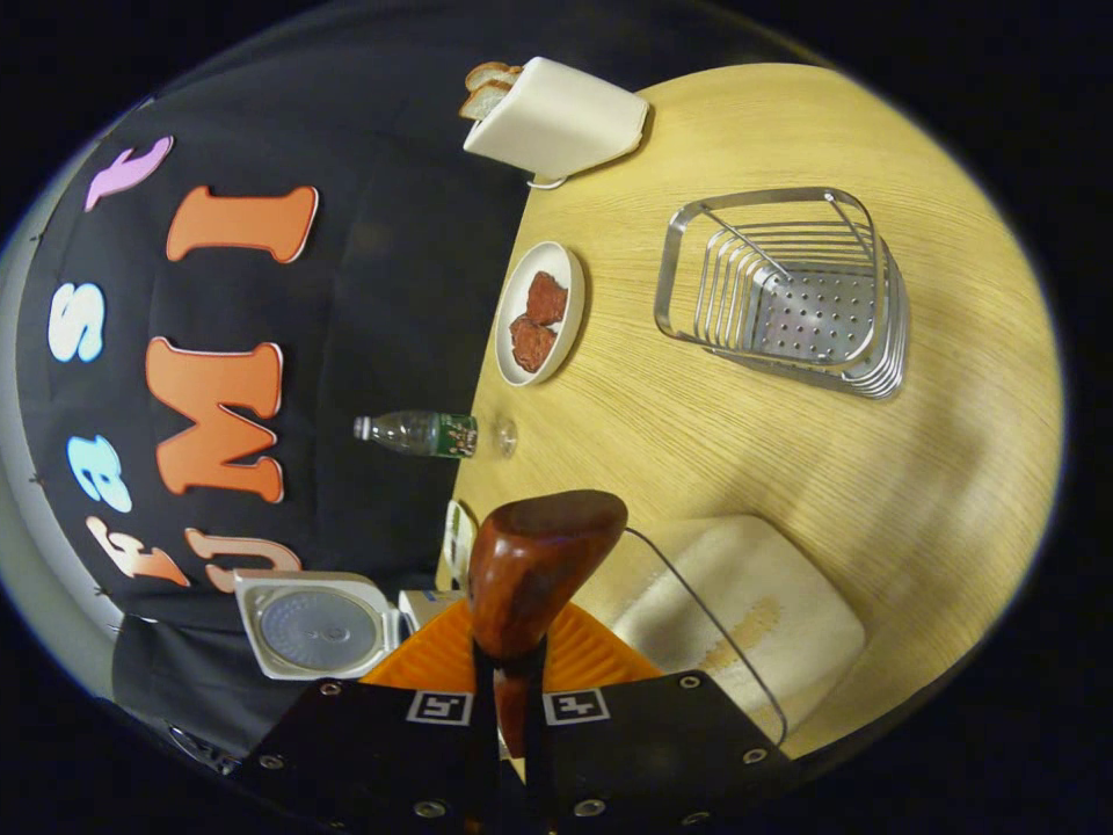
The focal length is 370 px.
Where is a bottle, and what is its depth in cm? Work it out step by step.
Pixel: (416, 433)
Endpoints: (353, 428), (515, 439)
Span in the image = sqrt((515 - 353)^2 + (439 - 428)^2) = 162 px
Physical span: about 21.6 cm
Depth = focal length * physical span / span in the image = 370 * 21.6 / 162 = 49.3 cm
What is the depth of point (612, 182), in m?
0.336
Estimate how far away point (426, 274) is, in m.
0.586
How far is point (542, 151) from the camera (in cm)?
31.4
